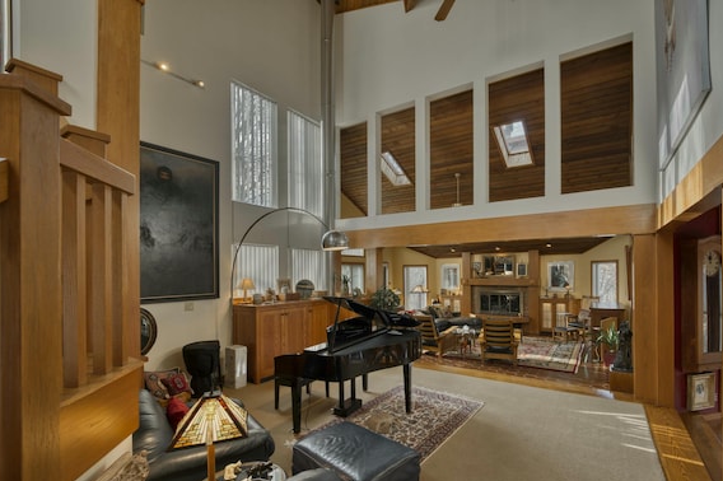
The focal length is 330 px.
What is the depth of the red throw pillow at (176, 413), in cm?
275.9
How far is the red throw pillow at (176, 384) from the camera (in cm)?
381.1
